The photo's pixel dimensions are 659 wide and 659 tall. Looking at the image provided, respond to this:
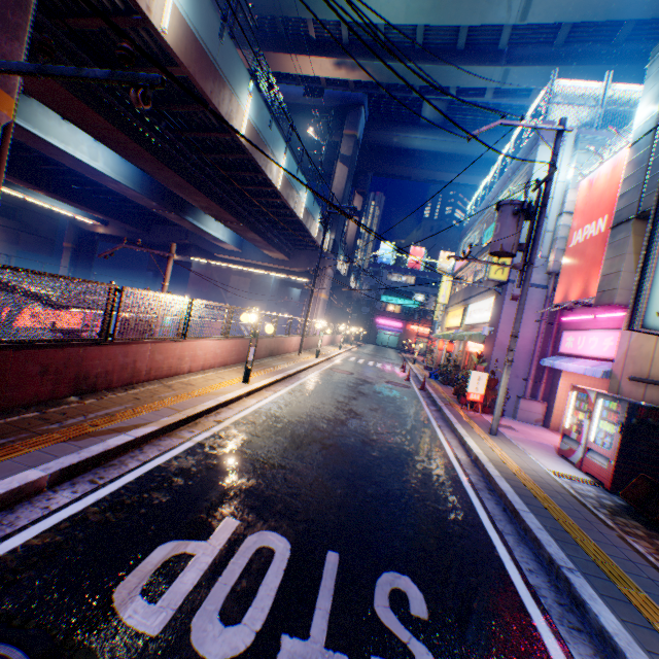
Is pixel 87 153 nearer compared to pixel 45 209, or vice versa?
pixel 87 153

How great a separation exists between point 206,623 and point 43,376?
506cm

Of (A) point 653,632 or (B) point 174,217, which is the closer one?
(A) point 653,632

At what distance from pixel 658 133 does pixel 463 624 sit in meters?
12.5

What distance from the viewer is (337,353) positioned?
1055 inches

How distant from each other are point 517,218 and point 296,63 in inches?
1075

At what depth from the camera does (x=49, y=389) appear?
5.75 m

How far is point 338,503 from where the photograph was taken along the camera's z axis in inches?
195

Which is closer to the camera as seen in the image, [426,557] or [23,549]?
[23,549]

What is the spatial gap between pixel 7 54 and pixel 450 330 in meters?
27.6

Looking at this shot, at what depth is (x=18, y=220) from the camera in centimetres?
4366

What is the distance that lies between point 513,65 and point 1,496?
33.5m

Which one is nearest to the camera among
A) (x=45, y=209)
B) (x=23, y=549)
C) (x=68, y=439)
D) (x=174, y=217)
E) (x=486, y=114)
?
(x=23, y=549)

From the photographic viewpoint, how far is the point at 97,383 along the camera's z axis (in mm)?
6699

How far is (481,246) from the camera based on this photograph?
797 inches

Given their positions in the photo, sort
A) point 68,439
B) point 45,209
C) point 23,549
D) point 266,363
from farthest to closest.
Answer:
point 45,209 > point 266,363 > point 68,439 > point 23,549

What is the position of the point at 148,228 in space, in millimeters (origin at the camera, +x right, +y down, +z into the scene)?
(-20087, -11274, 36625)

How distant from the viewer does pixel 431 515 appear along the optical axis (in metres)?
5.17

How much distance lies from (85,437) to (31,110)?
17068mm

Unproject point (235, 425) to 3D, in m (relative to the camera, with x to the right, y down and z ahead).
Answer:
(-2.05, 2.10, 7.18)

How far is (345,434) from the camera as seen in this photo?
8.16 metres

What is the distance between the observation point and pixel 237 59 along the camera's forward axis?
12.8 meters

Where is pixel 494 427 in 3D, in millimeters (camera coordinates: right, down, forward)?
(5157, 3068, 10281)
